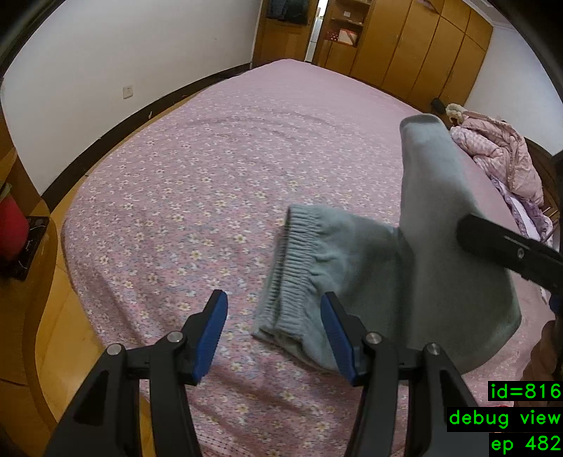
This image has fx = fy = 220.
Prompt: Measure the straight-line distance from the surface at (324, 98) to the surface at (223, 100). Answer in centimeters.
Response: about 36.5 cm

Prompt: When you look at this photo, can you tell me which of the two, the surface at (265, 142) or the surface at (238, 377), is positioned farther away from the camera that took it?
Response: the surface at (265, 142)

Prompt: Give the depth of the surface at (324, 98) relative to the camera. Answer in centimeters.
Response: about 61.9 cm

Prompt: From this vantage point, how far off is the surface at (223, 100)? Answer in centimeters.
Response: about 47.3 cm

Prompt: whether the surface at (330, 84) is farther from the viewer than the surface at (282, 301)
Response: yes

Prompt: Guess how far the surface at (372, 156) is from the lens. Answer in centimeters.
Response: about 42.9 cm

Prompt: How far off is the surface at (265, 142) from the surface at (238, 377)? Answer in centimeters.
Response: about 36.9 cm

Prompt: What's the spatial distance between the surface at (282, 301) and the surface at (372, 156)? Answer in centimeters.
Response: about 41.1 cm

